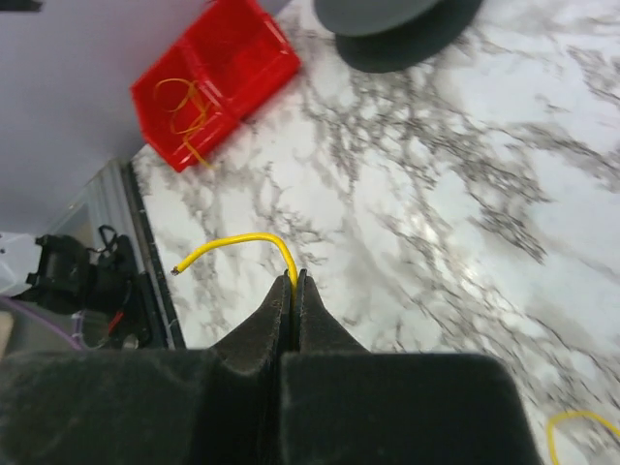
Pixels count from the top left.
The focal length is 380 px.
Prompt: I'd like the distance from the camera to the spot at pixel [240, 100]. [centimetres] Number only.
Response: 52.8

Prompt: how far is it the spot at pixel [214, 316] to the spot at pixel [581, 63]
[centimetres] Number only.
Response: 47.8

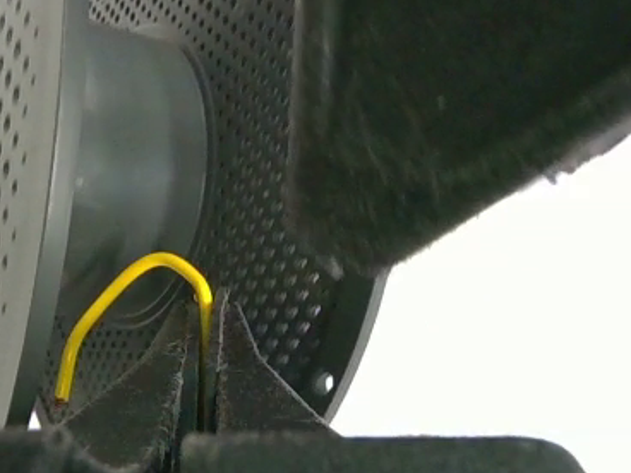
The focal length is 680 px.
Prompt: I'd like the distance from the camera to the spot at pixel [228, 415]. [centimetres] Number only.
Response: 8.4

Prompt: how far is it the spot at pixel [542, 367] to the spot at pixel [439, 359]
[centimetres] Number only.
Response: 11.9

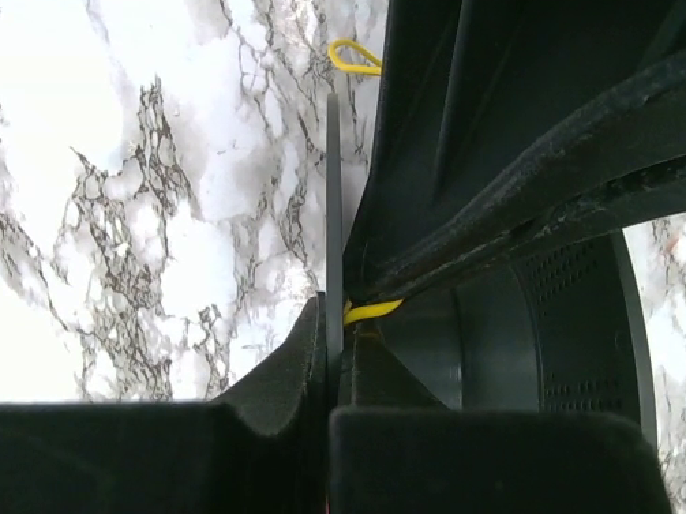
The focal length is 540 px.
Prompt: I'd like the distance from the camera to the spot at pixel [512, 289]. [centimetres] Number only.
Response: 17.4

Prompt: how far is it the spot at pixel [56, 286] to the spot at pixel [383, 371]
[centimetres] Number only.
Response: 26.1

